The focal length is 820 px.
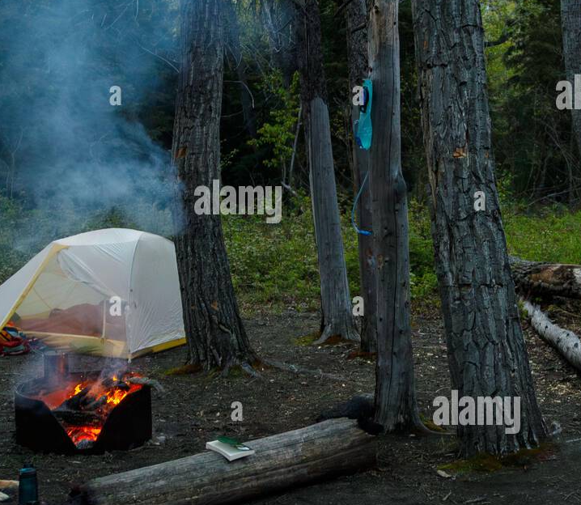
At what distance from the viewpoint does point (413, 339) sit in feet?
38.0

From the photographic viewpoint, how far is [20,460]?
22.0ft

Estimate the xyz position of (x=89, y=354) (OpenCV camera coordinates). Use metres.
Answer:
(-2.92, 1.47, 11.71)

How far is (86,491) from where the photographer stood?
500 cm

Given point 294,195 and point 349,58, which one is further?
point 294,195

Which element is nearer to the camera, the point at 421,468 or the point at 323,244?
the point at 421,468

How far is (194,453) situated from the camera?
22.3 ft

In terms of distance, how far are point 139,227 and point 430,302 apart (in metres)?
10.1

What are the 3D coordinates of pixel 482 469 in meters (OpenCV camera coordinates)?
(1.37, 1.56, 5.99)

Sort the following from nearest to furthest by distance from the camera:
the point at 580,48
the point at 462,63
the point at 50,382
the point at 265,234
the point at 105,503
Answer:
the point at 105,503, the point at 462,63, the point at 50,382, the point at 580,48, the point at 265,234

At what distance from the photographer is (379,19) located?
703 centimetres

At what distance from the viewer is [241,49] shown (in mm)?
14170

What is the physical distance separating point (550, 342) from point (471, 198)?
474 centimetres

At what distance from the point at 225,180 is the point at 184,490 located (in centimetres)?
2198

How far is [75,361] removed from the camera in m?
11.3

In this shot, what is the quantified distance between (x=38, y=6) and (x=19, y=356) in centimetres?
1231

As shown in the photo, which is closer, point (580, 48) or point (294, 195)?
point (580, 48)

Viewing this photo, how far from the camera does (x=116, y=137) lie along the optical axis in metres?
25.2

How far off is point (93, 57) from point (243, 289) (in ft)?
35.8

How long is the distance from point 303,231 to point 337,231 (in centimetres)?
814

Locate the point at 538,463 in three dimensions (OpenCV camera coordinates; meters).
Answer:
(1.77, 1.51, 6.03)

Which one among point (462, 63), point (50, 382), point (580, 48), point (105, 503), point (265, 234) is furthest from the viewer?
point (265, 234)

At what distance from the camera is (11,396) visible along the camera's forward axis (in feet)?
29.7
